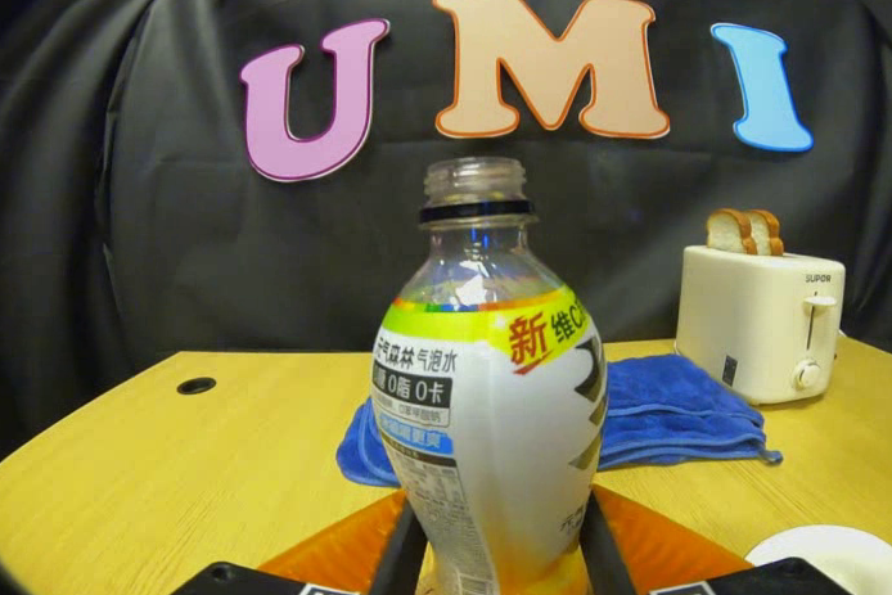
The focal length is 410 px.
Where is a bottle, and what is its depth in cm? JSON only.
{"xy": [490, 368], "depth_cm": 8.1}
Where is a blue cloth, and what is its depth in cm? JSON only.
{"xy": [679, 419], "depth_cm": 28.6}
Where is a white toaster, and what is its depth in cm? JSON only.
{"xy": [758, 314], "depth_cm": 33.2}
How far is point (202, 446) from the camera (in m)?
0.274
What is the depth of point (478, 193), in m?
0.090
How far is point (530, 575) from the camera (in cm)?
10.7
